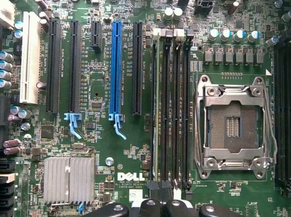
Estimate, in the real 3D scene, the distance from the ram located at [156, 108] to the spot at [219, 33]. Close to 102 mm.
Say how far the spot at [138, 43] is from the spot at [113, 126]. 84 mm or so.
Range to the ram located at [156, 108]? Looks like 189 mm.
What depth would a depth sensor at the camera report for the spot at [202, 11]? Roughly 199 mm.
